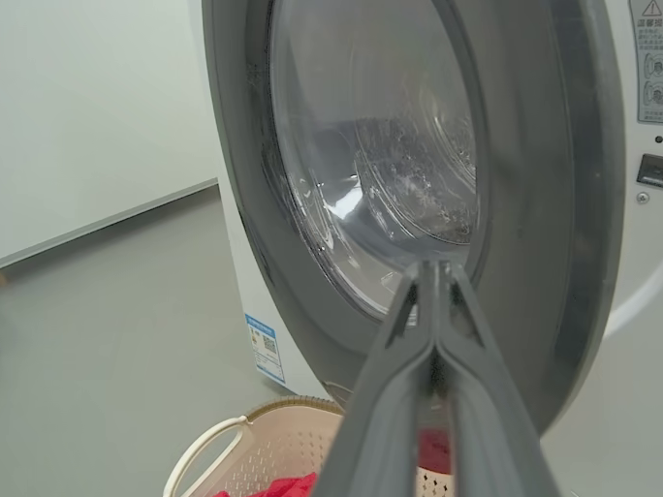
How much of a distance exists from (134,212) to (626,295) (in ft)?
3.863

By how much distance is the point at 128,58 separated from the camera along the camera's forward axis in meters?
1.123

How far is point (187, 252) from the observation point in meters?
1.135

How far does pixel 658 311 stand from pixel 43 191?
3.837ft

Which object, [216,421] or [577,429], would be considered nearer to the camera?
[577,429]

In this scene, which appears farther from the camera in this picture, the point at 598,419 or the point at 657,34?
the point at 598,419

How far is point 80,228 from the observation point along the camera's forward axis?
46.68 inches

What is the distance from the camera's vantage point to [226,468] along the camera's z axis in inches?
20.16

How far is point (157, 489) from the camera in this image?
63.0cm

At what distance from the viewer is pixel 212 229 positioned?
122.3 centimetres

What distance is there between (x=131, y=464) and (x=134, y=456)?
12mm

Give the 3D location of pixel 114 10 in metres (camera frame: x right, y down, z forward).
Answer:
(-0.457, -0.509, 1.076)

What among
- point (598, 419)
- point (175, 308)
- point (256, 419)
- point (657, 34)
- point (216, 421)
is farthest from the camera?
point (175, 308)

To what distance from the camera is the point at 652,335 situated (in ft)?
1.025

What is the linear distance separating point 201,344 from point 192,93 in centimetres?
68.2

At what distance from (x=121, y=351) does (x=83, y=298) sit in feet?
0.671

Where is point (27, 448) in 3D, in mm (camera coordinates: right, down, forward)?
(-395, 262, 699)

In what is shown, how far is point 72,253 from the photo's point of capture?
1.160 m

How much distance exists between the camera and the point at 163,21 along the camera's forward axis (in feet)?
3.757

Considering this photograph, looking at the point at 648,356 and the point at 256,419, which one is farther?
the point at 256,419

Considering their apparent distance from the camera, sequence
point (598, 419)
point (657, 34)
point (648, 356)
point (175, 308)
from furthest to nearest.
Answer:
point (175, 308), point (598, 419), point (648, 356), point (657, 34)

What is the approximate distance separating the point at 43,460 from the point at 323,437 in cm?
38.3

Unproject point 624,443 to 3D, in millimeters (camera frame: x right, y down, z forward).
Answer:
(241, 163, 367)
